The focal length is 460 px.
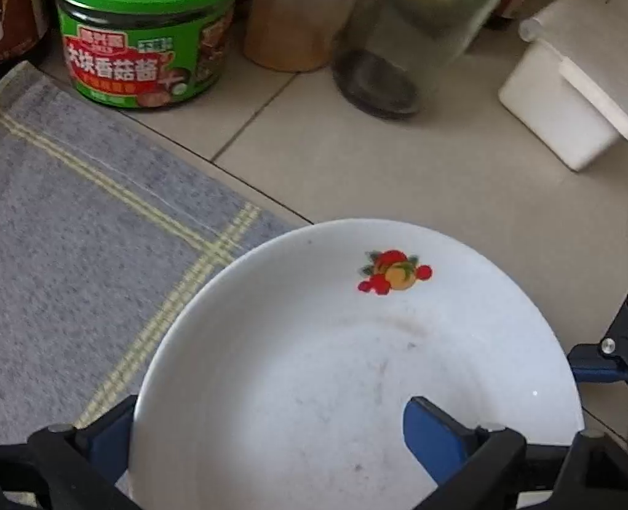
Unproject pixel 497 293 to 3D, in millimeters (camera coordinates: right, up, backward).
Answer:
(76, -15, -177)

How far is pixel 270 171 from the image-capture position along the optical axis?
0.767 feet

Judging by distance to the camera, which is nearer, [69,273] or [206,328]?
[206,328]

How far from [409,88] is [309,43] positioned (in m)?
0.07

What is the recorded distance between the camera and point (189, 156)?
22.6 centimetres

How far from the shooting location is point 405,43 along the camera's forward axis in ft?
0.74

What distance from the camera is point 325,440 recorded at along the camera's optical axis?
0.16 m

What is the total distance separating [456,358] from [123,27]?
0.672 ft

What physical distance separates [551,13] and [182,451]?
37.0cm

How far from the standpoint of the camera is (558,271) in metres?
0.26

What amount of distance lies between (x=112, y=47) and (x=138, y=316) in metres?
0.13

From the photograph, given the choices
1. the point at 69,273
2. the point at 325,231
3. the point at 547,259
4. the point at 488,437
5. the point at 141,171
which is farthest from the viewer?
the point at 547,259

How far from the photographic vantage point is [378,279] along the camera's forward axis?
0.573ft

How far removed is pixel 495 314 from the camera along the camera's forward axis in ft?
0.59

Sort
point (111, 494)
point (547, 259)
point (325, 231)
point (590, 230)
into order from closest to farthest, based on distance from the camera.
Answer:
point (111, 494) → point (325, 231) → point (547, 259) → point (590, 230)

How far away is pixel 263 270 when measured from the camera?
0.15m

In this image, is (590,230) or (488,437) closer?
(488,437)

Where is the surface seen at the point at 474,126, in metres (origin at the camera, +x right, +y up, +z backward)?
(0.113, 0.091, -0.299)

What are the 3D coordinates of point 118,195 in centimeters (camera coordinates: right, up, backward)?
(-9.2, 2.9, -20.3)

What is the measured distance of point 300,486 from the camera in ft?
0.49

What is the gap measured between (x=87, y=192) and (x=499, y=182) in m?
0.24

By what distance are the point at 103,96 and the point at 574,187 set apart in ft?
1.06

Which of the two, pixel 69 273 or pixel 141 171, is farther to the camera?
pixel 141 171
